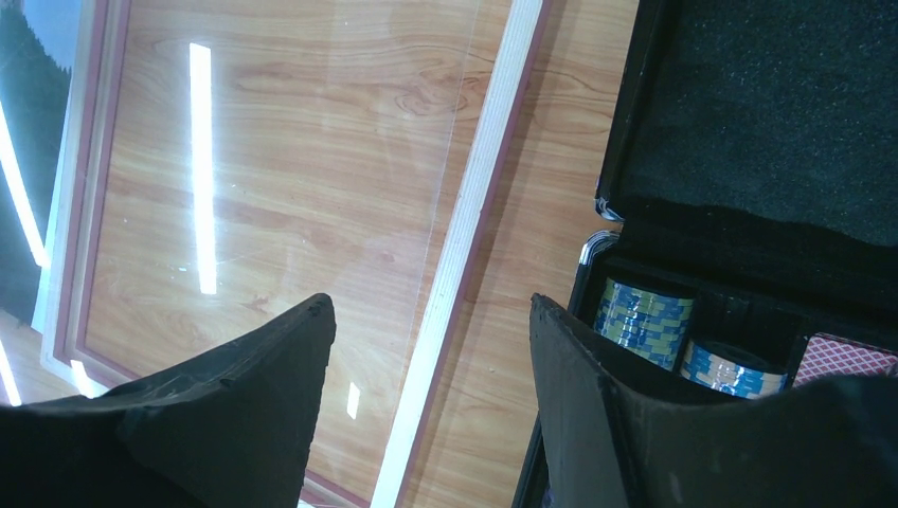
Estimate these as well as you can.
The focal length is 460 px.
Robot hand: nearer to the black case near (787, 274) or to the pane near (251, 201)?
=> the black case
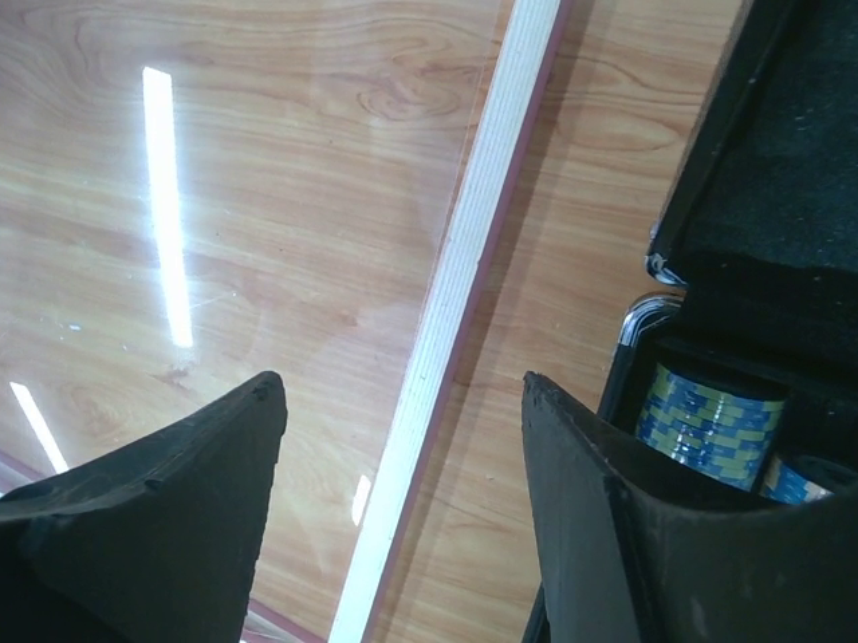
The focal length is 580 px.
Robot hand: nearer to the black case near (821, 244) or to the pane near (221, 139)?
=> the black case
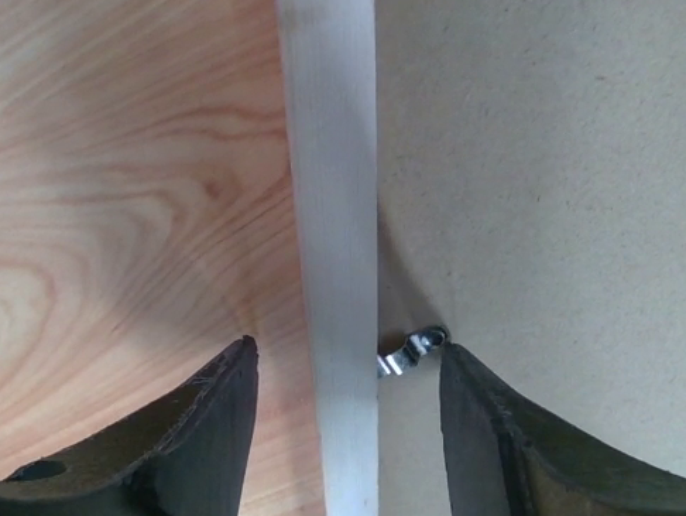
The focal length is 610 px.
Robot hand: nearer to the board near (19, 226) or to the small metal clip?
=> the small metal clip
